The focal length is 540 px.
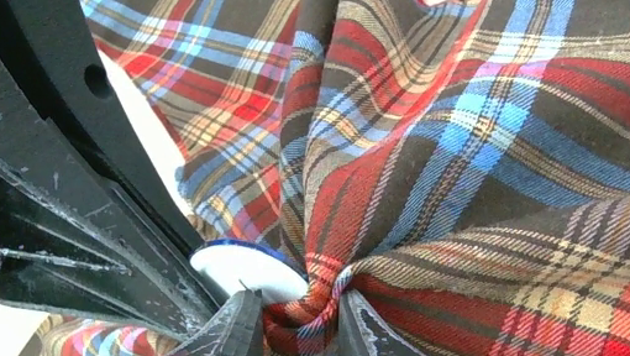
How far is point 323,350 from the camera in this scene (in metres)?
0.144

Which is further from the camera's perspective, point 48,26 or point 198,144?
point 198,144

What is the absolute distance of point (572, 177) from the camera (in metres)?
0.165

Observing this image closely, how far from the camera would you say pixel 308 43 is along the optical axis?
227 millimetres

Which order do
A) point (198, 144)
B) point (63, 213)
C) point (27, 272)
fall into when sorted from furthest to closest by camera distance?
point (198, 144)
point (27, 272)
point (63, 213)

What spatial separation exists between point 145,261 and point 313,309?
4.7 centimetres

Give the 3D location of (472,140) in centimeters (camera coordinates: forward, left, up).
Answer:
(15.7, -4.6, 1.1)

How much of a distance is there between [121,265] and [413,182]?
85 millimetres

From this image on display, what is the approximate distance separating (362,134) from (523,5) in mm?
82

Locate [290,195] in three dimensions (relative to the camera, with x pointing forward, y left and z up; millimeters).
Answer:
(192, 9, -7)

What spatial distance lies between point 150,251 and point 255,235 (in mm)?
97

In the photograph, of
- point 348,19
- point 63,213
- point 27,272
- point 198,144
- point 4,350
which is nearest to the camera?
point 63,213

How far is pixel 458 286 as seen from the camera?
0.136 metres

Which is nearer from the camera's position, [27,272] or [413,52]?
[27,272]

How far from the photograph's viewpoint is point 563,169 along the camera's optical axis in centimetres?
16.5

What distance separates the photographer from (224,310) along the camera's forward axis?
4.73 inches

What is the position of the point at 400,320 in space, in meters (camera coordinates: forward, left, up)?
(0.144, -0.024, -0.039)

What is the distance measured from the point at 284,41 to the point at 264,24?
0.086 ft

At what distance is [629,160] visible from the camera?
0.547 feet

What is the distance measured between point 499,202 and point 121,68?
1.009ft

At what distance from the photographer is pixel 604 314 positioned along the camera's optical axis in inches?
5.22

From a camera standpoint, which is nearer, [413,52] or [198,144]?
[413,52]

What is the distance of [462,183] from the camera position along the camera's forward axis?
156 millimetres
